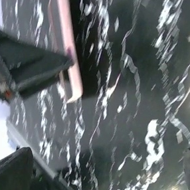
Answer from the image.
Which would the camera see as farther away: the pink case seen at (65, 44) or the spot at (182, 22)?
pink case seen at (65, 44)

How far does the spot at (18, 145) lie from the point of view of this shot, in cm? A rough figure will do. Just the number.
72

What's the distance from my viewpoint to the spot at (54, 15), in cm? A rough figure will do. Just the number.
39

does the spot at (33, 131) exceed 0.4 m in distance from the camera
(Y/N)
Y.

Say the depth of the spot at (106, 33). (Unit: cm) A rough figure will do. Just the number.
31

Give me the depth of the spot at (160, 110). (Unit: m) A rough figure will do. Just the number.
0.25

